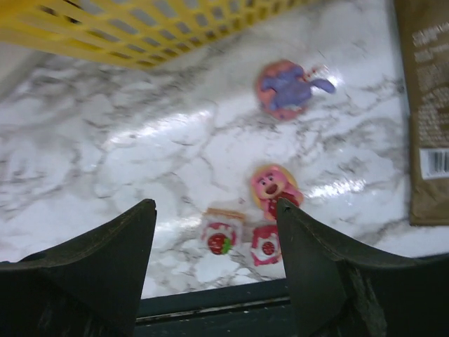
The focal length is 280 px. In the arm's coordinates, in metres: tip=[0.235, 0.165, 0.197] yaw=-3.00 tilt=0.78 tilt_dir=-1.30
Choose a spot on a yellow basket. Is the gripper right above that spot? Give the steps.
Yellow basket: pixel (139, 34)
Spot straight below the gripper: (240, 170)
Gap right in the picture ≈ -0.068 m
Gap up in the picture ≈ 0.117 m
Picture right, in the arm's axes = (cos(yaw), sin(yaw)) = (cos(-3.00), sin(-3.00)) = (-0.990, -0.141)
Picture up, in the arm's axes = (-sin(yaw), cos(yaw)) = (0.141, -0.990)
Move = gap right × picture right + gap up × picture up = -0.068 × (-0.990, -0.141) + 0.117 × (0.141, -0.990) = (0.084, -0.106) m
Target = tip + move = (0.235, 0.165) + (0.084, -0.106) = (0.319, 0.059) m
Length of the move = √(0.084² + (-0.106)²) = 0.135 m
Lined up (within 0.02 m)? 0.135 ≥ 0.02, so no
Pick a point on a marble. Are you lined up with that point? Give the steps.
Marble: pixel (99, 138)
Spot straight below the gripper: (240, 170)
Gap right in the picture ≈ -0.179 m
Gap up in the picture ≈ 0.041 m
Picture right, in the arm's axes = (cos(yaw), sin(yaw)) = (cos(-3.00), sin(-3.00)) = (-0.990, -0.141)
Picture up, in the arm's axes = (-sin(yaw), cos(yaw)) = (0.141, -0.990)
Move = gap right × picture right + gap up × picture up = -0.179 × (-0.990, -0.141) + 0.041 × (0.141, -0.990) = (0.183, -0.015) m
Target = tip + move = (0.235, 0.165) + (0.183, -0.015) = (0.418, 0.150) m
Length of the move = √(0.183² + (-0.015)²) = 0.184 m
Lined up (within 0.02 m)? 0.184 ≥ 0.02, so no
